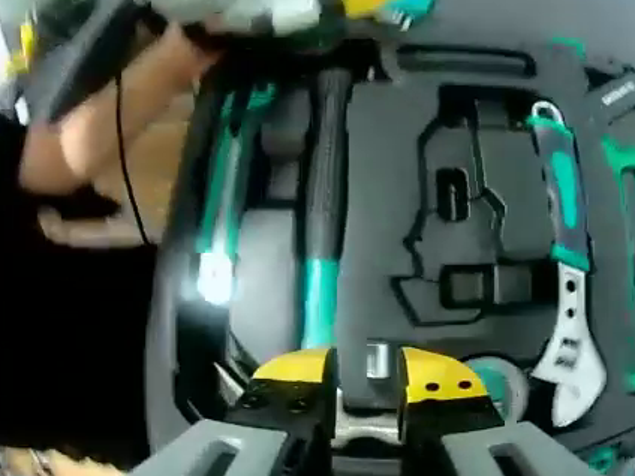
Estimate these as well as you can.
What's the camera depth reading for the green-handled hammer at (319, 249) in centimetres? About 17 cm.
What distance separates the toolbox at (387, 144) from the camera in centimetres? About 17 cm.
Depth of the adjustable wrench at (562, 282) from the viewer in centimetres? About 13 cm.
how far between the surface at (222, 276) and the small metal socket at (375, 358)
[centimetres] About 9 cm.
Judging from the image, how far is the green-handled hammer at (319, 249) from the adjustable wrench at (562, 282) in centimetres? About 14 cm.
